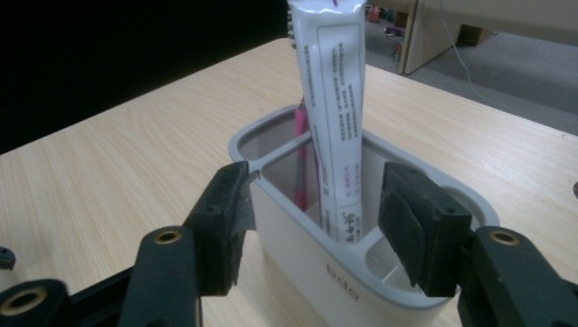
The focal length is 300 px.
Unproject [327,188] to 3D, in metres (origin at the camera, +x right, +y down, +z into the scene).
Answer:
(0.024, 0.016, 0.183)

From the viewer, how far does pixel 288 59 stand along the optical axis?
1.732ft

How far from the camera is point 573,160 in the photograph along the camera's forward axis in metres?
0.30

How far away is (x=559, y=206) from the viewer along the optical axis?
0.27 meters

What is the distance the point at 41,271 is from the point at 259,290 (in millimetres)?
203

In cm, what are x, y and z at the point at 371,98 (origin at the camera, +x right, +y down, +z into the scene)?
(11.7, -9.1, 41.6)

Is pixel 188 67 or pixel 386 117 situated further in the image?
pixel 188 67

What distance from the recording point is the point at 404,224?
0.275 ft

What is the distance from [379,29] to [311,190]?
89.34 inches

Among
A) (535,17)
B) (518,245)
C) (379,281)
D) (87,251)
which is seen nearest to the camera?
(518,245)

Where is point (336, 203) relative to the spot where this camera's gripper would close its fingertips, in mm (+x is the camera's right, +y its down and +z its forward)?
(21, 18, 71)

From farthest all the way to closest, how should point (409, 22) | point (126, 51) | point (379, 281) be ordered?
point (409, 22)
point (126, 51)
point (379, 281)

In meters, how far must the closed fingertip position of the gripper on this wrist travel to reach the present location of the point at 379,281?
0.05

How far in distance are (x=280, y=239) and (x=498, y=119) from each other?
329 millimetres

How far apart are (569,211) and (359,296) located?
0.837ft

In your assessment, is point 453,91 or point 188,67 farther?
point 453,91

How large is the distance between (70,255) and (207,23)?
18.19 inches

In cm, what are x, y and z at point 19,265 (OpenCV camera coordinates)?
(-24.9, 9.4, 27.3)

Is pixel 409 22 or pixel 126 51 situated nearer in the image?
pixel 126 51

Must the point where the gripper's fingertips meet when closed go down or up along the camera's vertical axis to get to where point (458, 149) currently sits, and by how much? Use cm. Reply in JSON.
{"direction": "up", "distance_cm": 2.2}

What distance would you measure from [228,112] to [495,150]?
13.15 inches

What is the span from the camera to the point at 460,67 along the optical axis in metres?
1.68

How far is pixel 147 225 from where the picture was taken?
292 millimetres

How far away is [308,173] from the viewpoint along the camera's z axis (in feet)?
0.68

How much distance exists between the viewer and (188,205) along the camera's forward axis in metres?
0.31

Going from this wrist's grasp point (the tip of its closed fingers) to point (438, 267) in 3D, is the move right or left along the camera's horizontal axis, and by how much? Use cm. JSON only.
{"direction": "right", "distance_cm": 2.8}

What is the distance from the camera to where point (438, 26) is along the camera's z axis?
1.59 m
